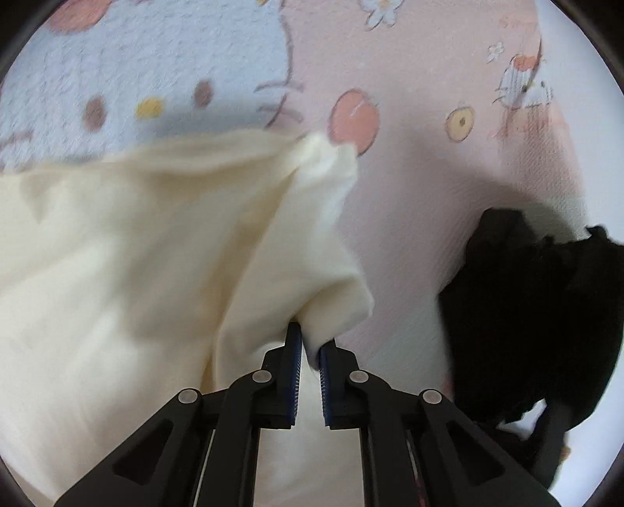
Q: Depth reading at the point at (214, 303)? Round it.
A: about 15 cm
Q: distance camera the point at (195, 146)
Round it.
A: about 12 cm
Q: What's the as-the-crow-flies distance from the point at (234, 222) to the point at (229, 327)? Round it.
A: about 6 cm
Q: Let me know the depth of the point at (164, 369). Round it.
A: about 14 cm
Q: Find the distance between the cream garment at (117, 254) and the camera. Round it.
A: about 12 cm
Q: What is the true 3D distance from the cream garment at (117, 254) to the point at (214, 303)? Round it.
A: about 8 cm
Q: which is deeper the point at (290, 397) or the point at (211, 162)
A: the point at (211, 162)
